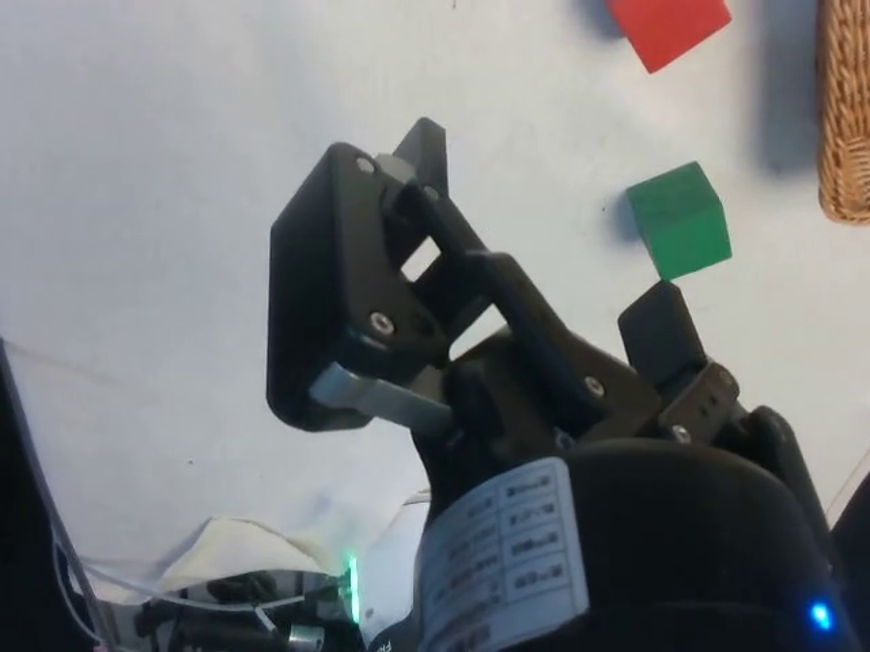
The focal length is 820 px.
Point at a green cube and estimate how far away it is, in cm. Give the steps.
Pixel: (677, 209)
Edges: (663, 175), (700, 268)
Size in pixels = sqrt((700 - 663)**2 + (268 - 175)**2) = 100 px
Physical size ~ 6.8 cm
Distance from the camera = focal length * physical size / size in pixels = 820 * 6.8 / 100 = 55.8 cm
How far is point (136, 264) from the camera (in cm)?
57.1
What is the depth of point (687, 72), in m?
0.513
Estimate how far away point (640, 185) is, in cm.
56.8
